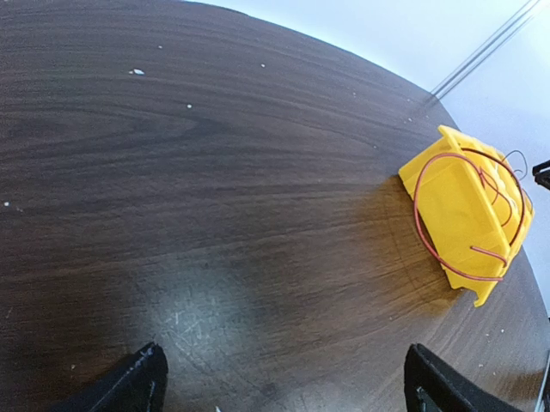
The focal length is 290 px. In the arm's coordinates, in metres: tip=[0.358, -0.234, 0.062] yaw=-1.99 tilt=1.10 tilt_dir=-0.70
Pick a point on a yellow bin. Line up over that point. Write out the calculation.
Yellow bin: at (470, 202)
Spot straight below the gripper: (235, 370)
Gap right in the picture ≈ 0.197 m
Gap up in the picture ≈ 0.137 m
Picture right, in the arm's axes = (cos(yaw), sin(yaw)) = (cos(-1.99), sin(-1.99)) = (-0.407, -0.913)
Picture up, in the arm's axes = (-sin(yaw), cos(yaw)) = (0.913, -0.407)
Move = gap right × picture right + gap up × picture up = 0.197 × (-0.407, -0.913) + 0.137 × (0.913, -0.407) = (0.045, -0.236) m
Goal = tip + move = (0.358, -0.234) + (0.045, -0.236) = (0.403, -0.470) m
Length of the move = √(0.045² + (-0.236)²) = 0.240 m
Lined up already (within 0.02 m)? 0.240 ≥ 0.02, so no
